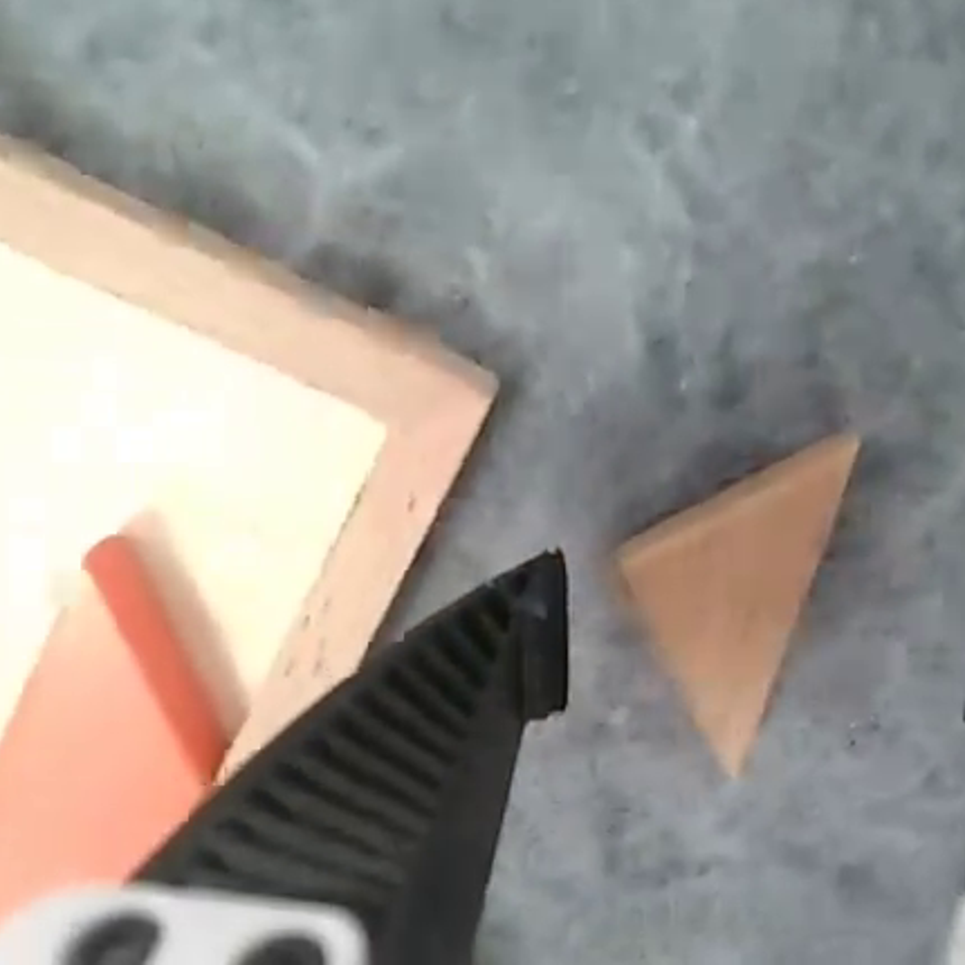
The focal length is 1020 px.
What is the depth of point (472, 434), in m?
0.12
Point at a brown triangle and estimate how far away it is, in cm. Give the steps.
Position in the image: (717, 577)
Edge pixels: (629, 543), (800, 607)
Size in the image = √((800 - 629)² + (607 - 543)²) = 183 px
Real size ≈ 2.3 cm
Distance from the camera = focal length × real size / size in the image = 1020 × 2.3 / 183 = 12.8 cm
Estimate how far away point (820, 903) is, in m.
0.15
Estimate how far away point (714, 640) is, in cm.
13.0
